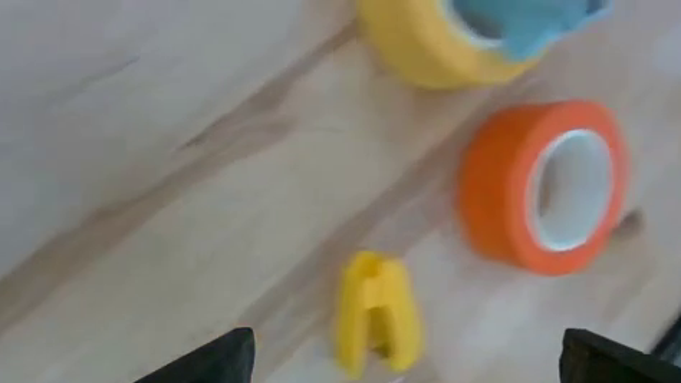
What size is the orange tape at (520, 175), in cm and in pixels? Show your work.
Real size ≈ 5.4 cm
Edge pixels: (525, 267), (558, 104)
Size in pixels = √((558 - 525)² + (267 - 104)²) = 166 px
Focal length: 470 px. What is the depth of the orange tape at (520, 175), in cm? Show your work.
Depth = focal length · real size / size in pixels = 470 · 5.4 / 166 = 15.3 cm
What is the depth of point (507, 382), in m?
0.20
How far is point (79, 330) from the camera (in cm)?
11.7
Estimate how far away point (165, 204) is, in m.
0.12
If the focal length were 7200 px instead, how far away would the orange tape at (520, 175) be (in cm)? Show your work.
Depth = focal length · real size / size in pixels = 7200 · 5.4 / 166 = 234.2 cm
